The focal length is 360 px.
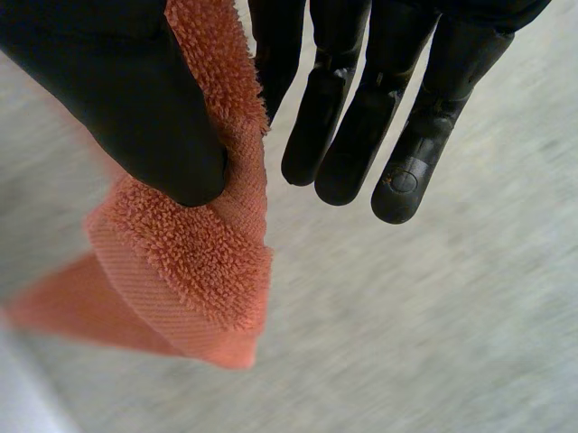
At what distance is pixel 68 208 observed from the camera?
53.6 centimetres

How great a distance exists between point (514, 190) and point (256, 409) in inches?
20.48

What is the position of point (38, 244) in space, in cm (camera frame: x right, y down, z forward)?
(-36.9, 4.7, 52.5)

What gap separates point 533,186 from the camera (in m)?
0.569

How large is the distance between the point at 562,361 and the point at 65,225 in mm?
773

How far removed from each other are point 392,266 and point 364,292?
0.193ft

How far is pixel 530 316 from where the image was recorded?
53.7 cm

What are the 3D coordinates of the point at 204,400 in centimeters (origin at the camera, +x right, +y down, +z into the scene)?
(-11.5, 26.4, 50.0)

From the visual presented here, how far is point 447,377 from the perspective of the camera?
518mm

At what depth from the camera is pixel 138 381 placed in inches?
19.71

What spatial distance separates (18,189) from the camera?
53.7 cm

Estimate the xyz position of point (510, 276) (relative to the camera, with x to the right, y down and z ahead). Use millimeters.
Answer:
(347, 97, 545)

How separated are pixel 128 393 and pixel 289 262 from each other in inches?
11.55

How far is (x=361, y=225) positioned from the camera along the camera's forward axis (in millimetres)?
549

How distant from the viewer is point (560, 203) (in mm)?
566

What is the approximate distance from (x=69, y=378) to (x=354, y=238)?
0.456 metres

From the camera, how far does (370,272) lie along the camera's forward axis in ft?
1.765

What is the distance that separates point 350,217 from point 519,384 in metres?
0.349
